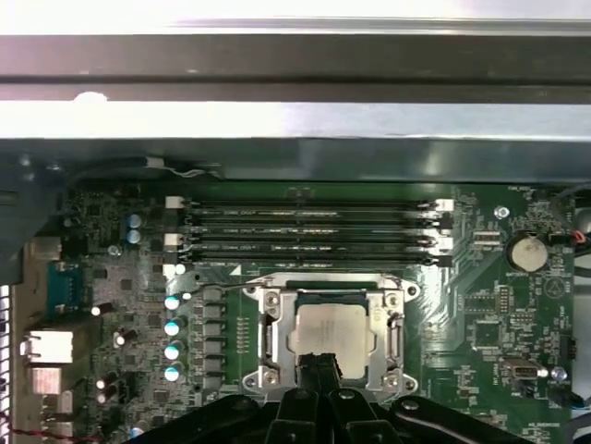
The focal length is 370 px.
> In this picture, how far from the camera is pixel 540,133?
6.5 cm
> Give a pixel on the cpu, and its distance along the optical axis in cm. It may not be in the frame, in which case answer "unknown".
331,334, 20.7 cm
